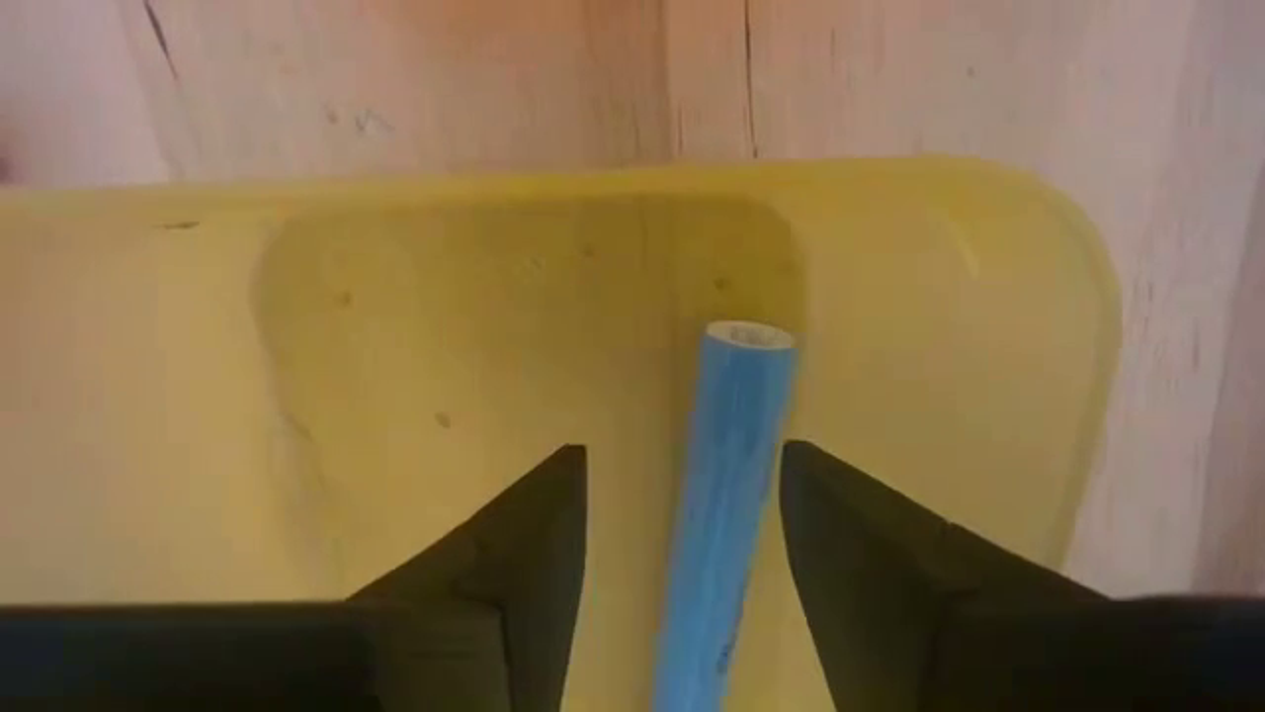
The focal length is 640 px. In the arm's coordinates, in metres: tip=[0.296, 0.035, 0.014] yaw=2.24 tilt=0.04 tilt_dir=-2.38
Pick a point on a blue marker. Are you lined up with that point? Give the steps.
Blue marker: pixel (722, 475)
Going straight down, the gripper lands at: (681, 419)
Error right in the picture ≈ 0.007 m
Error up in the picture ≈ -0.008 m
Picture right, in the arm's axes = (cos(yaw), sin(yaw)) = (cos(2.24), sin(2.24)) = (-0.620, 0.784)
Picture up, in the arm's axes = (-sin(yaw), cos(yaw)) = (-0.784, -0.620)
Move = error right · picture right + error up · picture up = 0.007 · (-0.620, 0.784) + (-0.008) · (-0.784, -0.620) = (0.002, 0.010) m
New position = tip + move = (0.296, 0.035) + (0.002, 0.010) = (0.298, 0.045) m
Length of the move = √(0.002² + 0.010²) = 0.010 m
Lined up (within 0.02 m)? 0.010 < 0.02, so yes
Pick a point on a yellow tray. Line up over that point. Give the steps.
Yellow tray: pixel (396, 376)
Going straight down, the gripper lands at: (681, 419)
Error right in the picture ≈ -0.060 m
Error up in the picture ≈ 0.007 m
Picture right, in the arm's axes = (cos(yaw), sin(yaw)) = (cos(2.24), sin(2.24)) = (-0.620, 0.784)
Picture up, in the arm's axes = (-sin(yaw), cos(yaw)) = (-0.784, -0.620)
Move = error right · picture right + error up · picture up = -0.060 · (-0.620, 0.784) + 0.007 · (-0.784, -0.620) = (0.032, -0.051) m
New position = tip + move = (0.296, 0.035) + (0.032, -0.051) = (0.328, -0.016) m
Length of the move = √(0.032² + (-0.051)²) = 0.060 m
Lined up already (within 0.02 m)? 0.060 ≥ 0.02, so no
